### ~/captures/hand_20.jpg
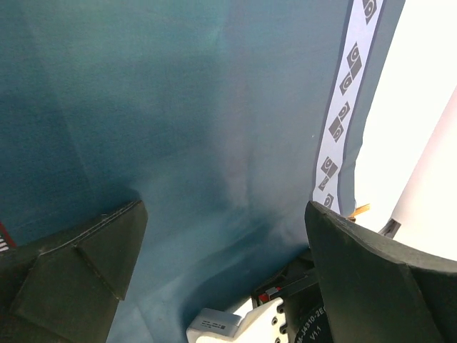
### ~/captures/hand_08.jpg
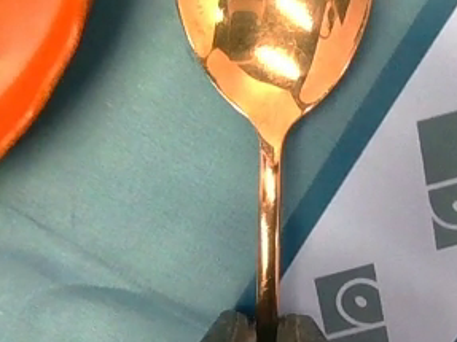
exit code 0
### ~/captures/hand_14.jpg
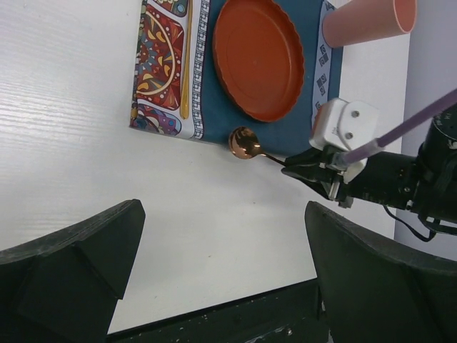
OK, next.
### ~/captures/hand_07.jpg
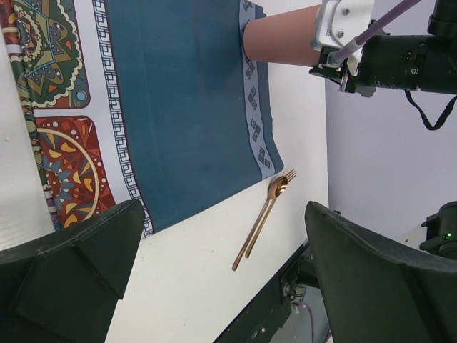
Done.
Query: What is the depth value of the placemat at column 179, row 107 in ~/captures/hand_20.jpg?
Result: 13.4 cm.
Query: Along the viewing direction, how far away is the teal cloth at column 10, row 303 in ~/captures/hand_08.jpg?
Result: 15.6 cm.
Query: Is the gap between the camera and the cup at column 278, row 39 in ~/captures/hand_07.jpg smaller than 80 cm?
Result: Yes.
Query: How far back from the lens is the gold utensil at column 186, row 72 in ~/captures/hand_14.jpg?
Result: 33.6 cm.
